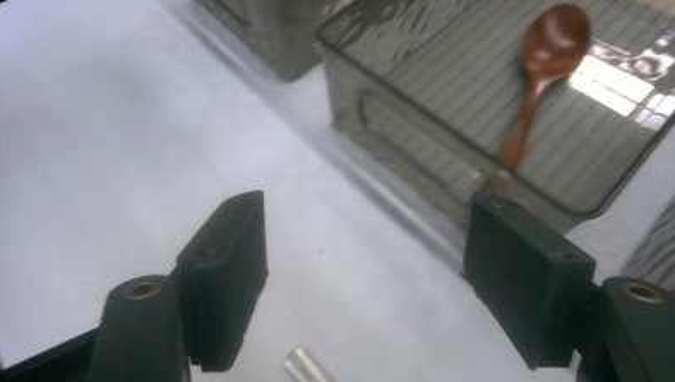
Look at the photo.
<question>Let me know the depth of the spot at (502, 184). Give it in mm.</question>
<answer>The spot at (502, 184) sits 154 mm from the camera.</answer>
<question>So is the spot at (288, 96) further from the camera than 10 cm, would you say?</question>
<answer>Yes.</answer>
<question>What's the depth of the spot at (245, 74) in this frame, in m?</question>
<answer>Along the camera's viewing axis, the spot at (245, 74) is 0.287 m out.</answer>
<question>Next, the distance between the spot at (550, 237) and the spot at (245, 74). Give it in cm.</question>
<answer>The distance from the spot at (550, 237) to the spot at (245, 74) is 26.0 cm.</answer>
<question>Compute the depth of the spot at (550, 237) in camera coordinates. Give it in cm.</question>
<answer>The spot at (550, 237) sits 7.6 cm from the camera.</answer>
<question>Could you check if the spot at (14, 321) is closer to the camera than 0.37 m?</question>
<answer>Yes.</answer>
